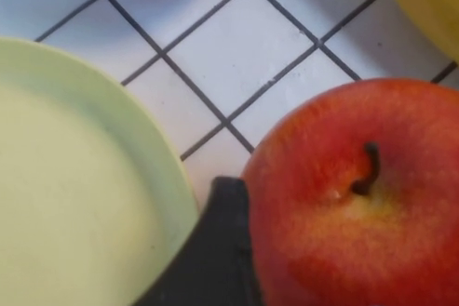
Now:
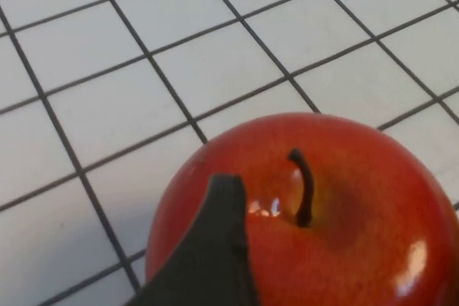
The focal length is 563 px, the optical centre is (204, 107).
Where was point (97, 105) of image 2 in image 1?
out of view
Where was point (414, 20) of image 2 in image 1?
out of view
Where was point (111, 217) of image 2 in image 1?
out of view
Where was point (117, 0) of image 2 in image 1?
out of view
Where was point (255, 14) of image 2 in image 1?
out of view
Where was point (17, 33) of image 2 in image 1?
out of view
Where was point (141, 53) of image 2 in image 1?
out of view
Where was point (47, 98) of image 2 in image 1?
out of view
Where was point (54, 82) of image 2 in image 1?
out of view
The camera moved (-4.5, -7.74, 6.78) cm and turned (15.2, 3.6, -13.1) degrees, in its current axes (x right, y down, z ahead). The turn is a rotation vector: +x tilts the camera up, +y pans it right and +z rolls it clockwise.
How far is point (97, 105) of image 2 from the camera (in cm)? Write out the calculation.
In image 1: out of view, so can't triangulate
Estimated depth ≈ 24.3 cm
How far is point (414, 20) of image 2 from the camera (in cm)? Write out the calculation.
In image 1: out of view, so can't triangulate
Estimated depth ≈ 29.0 cm
